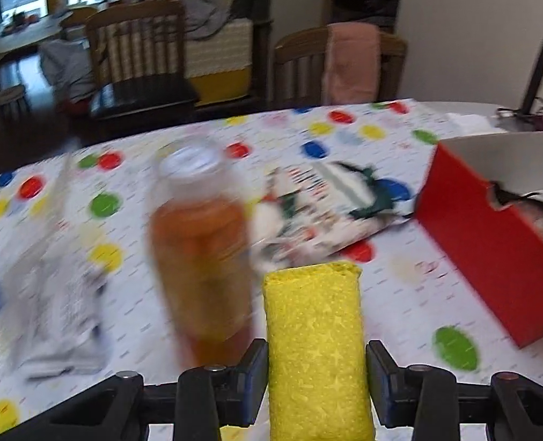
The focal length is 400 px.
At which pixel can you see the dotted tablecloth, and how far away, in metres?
(428, 271), 0.386 metres

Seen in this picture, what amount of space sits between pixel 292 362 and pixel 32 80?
365.4cm

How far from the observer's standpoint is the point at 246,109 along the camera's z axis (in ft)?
6.837

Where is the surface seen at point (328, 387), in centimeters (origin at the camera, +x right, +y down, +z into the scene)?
(1.8, 5.5, 12.4)

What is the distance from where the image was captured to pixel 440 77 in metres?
1.001

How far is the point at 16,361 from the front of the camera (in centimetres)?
29.6

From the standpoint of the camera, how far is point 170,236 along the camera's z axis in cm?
21.0

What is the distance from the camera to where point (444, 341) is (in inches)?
12.59

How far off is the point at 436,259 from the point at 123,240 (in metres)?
0.337

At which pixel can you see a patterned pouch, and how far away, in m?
[332,206], 0.426 m

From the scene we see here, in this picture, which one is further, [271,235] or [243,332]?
[271,235]

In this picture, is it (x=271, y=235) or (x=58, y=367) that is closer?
(x=58, y=367)

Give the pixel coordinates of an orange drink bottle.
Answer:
(203, 260)

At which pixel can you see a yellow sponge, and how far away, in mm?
[318,357], 130 mm

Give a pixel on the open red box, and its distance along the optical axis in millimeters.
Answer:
(509, 249), 307 millimeters

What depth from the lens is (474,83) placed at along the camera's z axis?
898 millimetres

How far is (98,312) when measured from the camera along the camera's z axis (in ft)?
1.122

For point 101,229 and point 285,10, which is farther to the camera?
point 285,10

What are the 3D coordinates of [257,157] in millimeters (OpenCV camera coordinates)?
(-20, -84, 539)

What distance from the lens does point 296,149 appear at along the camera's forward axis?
1.821 feet

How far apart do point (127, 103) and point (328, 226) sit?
130.2 centimetres

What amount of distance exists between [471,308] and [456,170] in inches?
5.38
